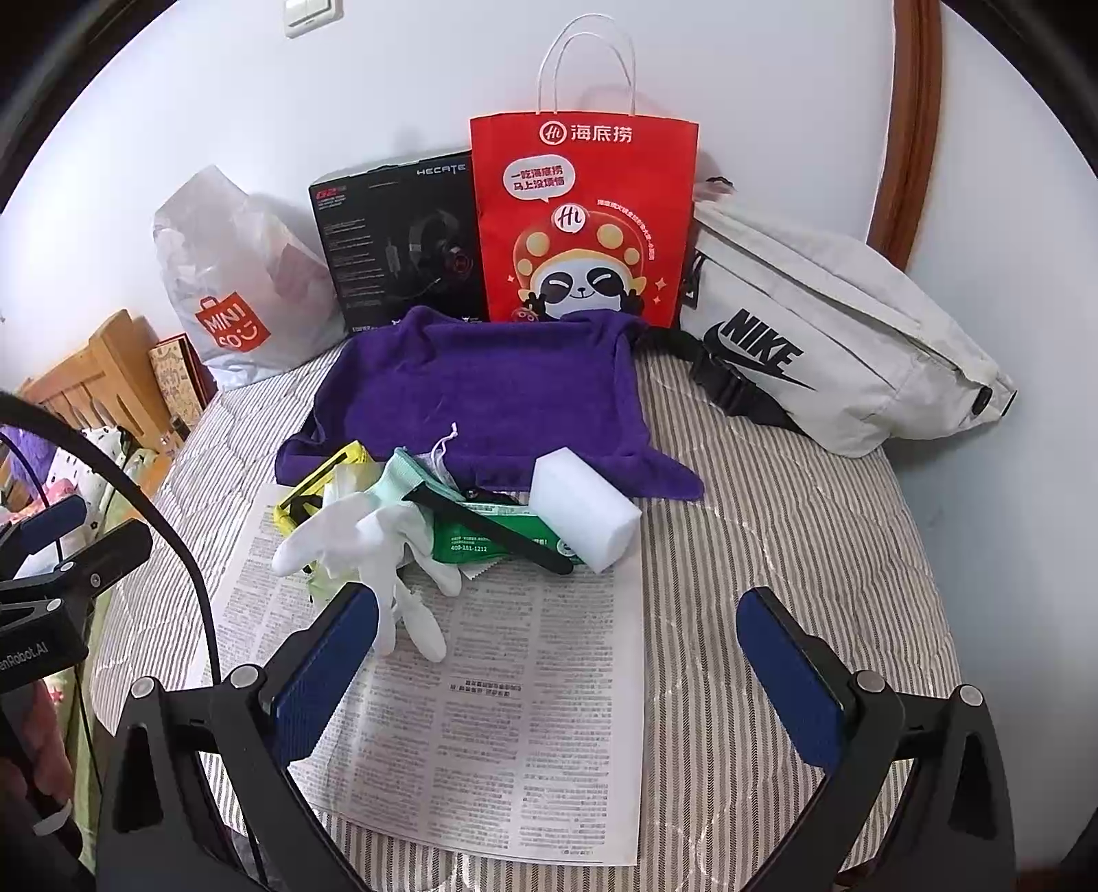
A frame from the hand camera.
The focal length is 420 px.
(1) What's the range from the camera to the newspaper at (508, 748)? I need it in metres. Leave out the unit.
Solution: 0.222
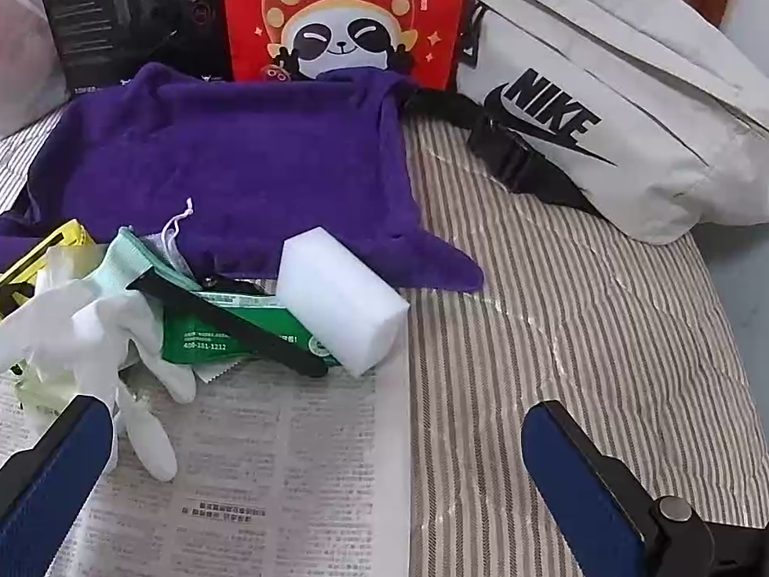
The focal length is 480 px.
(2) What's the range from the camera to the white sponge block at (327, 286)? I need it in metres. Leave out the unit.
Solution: 0.280
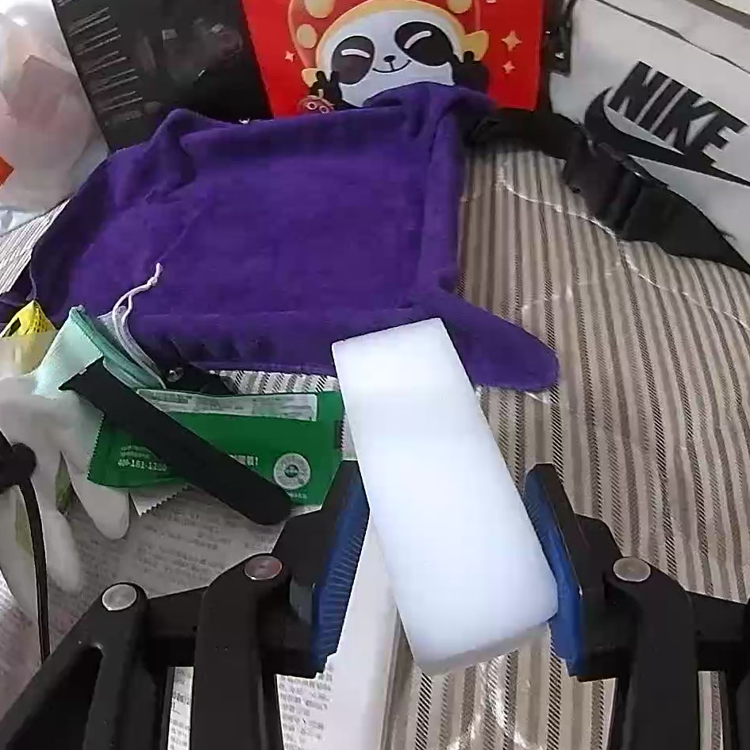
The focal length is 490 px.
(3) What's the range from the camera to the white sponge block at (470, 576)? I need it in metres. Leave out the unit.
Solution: 0.083
